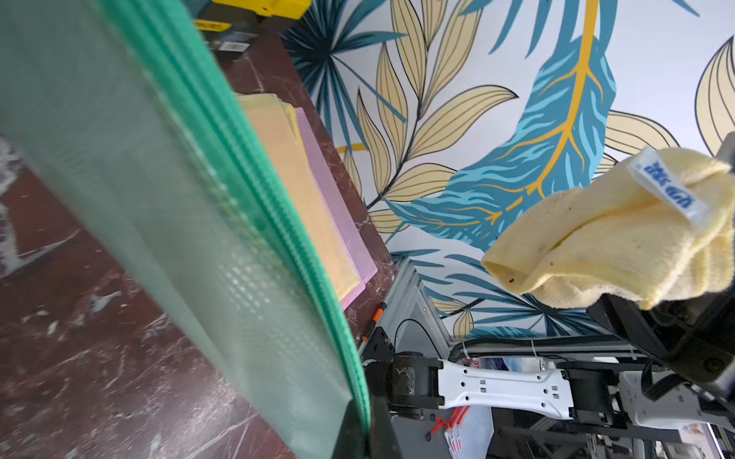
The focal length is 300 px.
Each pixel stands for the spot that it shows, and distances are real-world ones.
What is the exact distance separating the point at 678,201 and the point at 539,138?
0.437m

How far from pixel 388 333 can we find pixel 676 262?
21.11 inches

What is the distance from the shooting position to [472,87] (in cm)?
53.2

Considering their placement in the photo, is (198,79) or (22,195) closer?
(198,79)

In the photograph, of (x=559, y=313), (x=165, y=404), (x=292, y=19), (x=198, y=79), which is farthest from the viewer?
(x=559, y=313)

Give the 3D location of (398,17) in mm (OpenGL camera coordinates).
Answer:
(53, 343, -530)

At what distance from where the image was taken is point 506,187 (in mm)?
590

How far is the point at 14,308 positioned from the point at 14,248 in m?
0.047

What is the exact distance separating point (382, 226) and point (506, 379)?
0.430 m

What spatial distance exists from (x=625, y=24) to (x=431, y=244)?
1.549 feet

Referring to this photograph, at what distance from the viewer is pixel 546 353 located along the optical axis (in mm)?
705

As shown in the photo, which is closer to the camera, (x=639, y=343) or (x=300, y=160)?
(x=639, y=343)

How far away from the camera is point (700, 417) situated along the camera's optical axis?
290 millimetres

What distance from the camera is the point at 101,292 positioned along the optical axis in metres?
0.284

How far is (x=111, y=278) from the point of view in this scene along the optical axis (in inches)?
11.50

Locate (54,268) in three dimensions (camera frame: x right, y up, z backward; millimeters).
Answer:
(-281, -33, -263)

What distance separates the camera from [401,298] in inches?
27.50

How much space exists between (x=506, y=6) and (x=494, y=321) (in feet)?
2.051

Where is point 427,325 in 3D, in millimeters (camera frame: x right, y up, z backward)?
(157, -237, -769)

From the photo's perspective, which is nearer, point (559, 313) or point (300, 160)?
point (300, 160)

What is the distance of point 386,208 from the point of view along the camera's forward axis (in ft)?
2.410

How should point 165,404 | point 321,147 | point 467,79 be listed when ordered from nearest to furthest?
1. point 165,404
2. point 467,79
3. point 321,147

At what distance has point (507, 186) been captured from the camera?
0.588 metres
